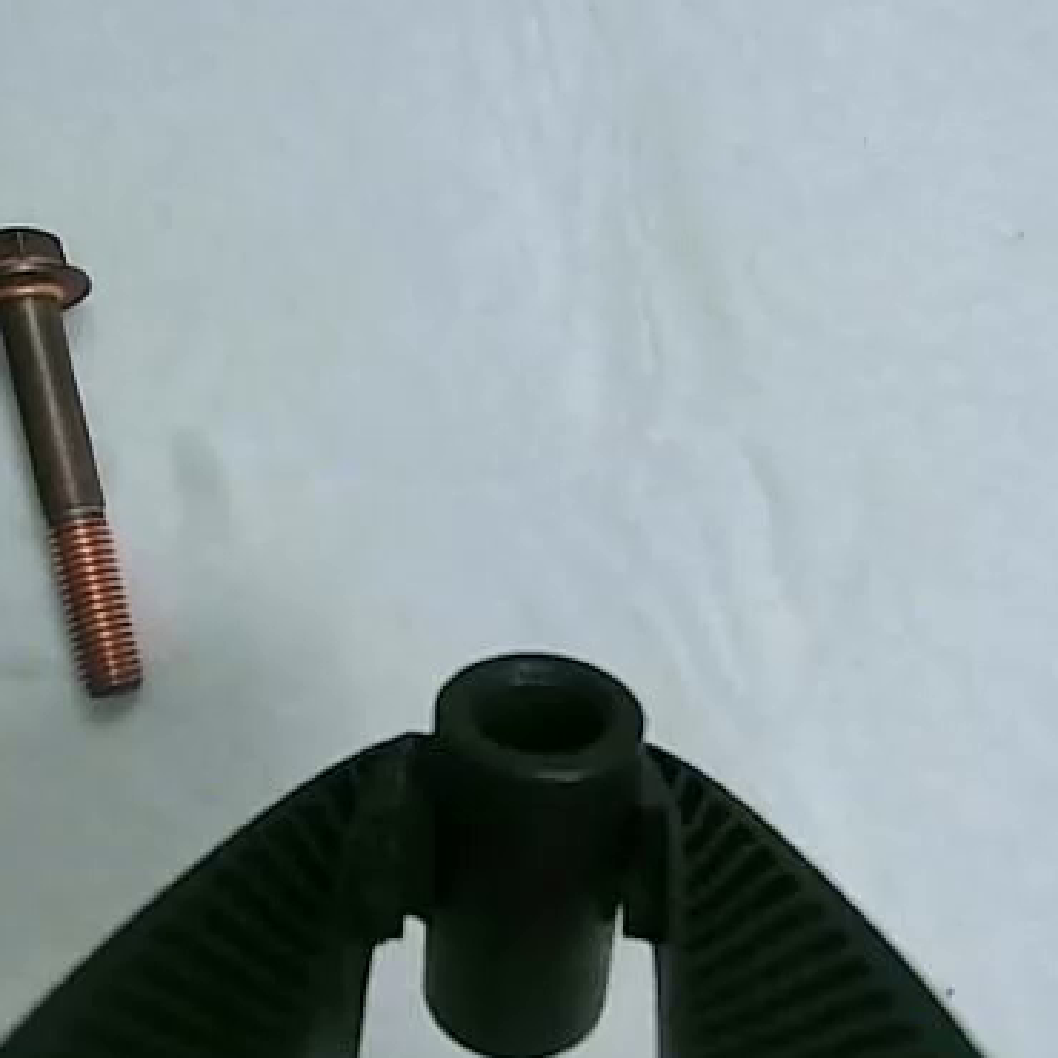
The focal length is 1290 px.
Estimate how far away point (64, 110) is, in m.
0.211
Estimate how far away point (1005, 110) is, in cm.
20.4
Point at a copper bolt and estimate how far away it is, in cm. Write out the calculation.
Location: (18, 281)
Edge pixels: (2, 231), (131, 615)
Apparent size = sqrt((131 - 2)^2 + (615 - 231)^2) = 405 px
Physical size: about 6.1 cm
Depth = focal length * physical size / apparent size = 1290 * 6.1 / 405 = 19.4 cm
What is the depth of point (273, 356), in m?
0.205
